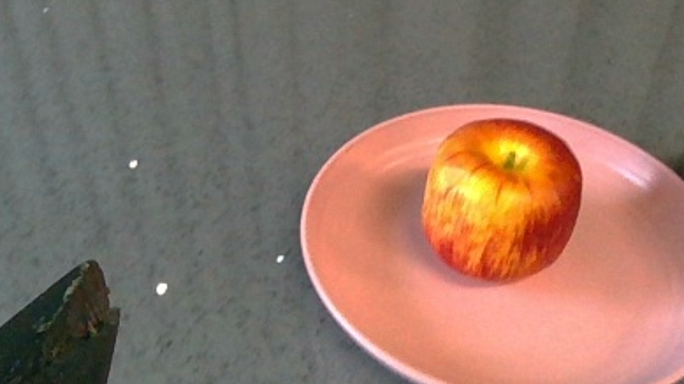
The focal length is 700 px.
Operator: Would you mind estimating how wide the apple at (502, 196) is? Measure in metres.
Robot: 0.066 metres.
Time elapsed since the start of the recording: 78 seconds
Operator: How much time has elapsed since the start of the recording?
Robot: The elapsed time since the start of the recording is 78 seconds.
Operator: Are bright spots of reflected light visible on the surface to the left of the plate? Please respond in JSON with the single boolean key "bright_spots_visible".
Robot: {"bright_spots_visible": true}
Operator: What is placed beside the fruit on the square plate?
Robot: The plate is round rather than square, and nothing else is visible on it besides the fruit.
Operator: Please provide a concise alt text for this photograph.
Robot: A red and yellow apple rests on a pink plate set on a grey, speckled surface.
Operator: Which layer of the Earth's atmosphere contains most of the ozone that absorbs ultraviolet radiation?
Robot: Most of the atmosphere's ozone is contained in the stratosphere.
